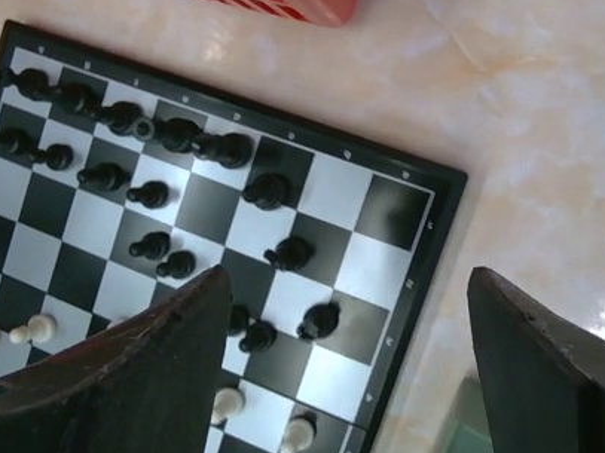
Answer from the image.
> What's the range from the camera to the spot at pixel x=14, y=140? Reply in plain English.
About 345 mm from the camera.
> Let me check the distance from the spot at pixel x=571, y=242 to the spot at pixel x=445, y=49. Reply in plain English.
Just about 119 mm.
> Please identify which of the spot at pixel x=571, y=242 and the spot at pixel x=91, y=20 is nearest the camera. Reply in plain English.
Looks like the spot at pixel x=571, y=242.
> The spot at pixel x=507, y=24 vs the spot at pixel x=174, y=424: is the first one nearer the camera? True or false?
false
